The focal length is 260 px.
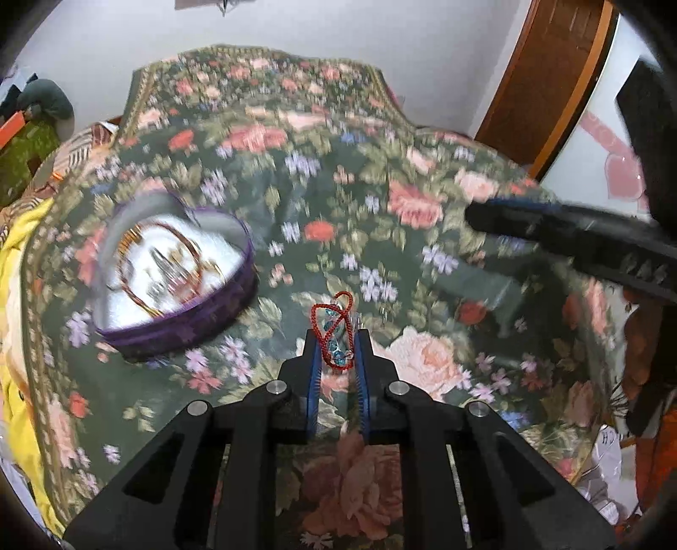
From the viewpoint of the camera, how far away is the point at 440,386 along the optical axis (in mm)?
136

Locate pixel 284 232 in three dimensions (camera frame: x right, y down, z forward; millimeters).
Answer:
(-40, -29, 184)

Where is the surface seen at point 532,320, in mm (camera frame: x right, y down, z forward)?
(138, 34, 148)

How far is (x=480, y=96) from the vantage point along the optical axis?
5.201 feet

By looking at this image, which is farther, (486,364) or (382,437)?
(486,364)

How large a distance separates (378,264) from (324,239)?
1.70 inches

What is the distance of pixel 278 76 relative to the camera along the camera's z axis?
20.47 inches

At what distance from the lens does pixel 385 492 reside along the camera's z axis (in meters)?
0.09

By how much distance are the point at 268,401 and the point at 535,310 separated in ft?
0.60

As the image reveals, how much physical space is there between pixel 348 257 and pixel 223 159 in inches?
5.29

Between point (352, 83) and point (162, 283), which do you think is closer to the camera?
point (162, 283)

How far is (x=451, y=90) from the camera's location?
151.1cm

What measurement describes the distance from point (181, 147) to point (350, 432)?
0.873 ft

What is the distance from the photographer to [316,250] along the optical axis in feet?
0.59

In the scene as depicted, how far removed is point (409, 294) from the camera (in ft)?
0.57

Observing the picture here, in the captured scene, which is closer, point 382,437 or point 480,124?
point 382,437

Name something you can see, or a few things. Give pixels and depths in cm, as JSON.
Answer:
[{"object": "purple heart-shaped box", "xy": [177, 271], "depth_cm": 12.1}]

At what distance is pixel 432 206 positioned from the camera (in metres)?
0.22
